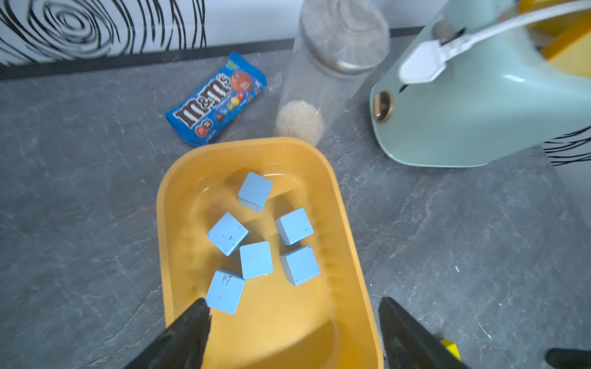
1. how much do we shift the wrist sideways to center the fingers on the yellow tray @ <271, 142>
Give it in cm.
2.2 cm to the left
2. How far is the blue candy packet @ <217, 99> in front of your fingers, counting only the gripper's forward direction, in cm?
22.0 cm
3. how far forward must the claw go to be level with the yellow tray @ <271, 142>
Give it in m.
0.140 m
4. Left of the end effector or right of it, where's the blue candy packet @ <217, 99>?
Left
